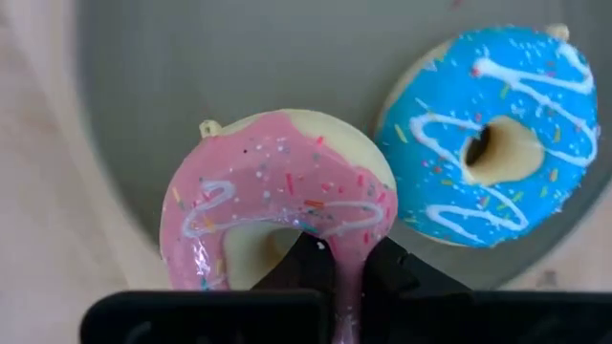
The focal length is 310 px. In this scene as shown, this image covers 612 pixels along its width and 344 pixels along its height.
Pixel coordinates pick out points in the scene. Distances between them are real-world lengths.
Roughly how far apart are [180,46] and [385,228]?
0.310 ft

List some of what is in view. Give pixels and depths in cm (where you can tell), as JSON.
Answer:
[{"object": "large blue donut", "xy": [488, 134]}, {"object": "pink donut", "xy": [277, 215], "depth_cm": 8.3}, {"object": "round grey plate", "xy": [239, 66], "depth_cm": 11.4}]

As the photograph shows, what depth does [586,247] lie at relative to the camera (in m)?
0.162

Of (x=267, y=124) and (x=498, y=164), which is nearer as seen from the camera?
(x=267, y=124)

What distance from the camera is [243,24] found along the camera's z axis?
0.110m

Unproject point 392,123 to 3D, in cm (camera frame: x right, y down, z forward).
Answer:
(2.9, -1.7, 10.6)

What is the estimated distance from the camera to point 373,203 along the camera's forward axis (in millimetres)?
79

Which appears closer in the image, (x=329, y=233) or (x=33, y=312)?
(x=329, y=233)

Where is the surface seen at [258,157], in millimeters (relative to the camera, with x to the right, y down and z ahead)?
(-13, -4, 79)

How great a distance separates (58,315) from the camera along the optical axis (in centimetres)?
14.8

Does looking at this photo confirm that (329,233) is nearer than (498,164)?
Yes

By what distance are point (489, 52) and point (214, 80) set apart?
94 millimetres

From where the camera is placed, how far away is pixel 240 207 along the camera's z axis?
8.4 cm

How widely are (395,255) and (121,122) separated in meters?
0.112

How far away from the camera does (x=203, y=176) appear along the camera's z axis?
0.084 meters

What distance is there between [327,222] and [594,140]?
0.101 metres

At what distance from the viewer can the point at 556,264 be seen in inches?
6.44

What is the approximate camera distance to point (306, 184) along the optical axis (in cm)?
7.9
